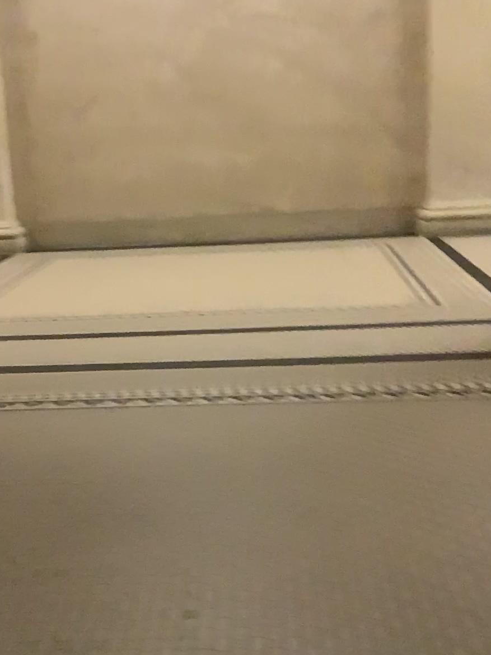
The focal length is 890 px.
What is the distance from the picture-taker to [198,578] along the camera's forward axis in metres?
2.26

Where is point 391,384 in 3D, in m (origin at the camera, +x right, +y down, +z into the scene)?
(0.61, 0.24, 3.81)

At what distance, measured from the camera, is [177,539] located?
8.09 ft

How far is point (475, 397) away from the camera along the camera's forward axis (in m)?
3.63

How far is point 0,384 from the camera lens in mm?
3908

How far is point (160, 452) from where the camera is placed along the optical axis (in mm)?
3120

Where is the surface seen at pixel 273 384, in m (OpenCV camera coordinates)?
(0.12, 0.25, 3.86)

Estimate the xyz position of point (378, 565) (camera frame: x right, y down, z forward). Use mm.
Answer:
(336, 602, 2303)

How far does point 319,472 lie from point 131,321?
2.13 metres

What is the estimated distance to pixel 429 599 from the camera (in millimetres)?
2144

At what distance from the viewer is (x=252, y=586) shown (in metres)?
2.21

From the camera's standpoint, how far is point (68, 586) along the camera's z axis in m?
2.23

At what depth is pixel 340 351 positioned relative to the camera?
4338 mm
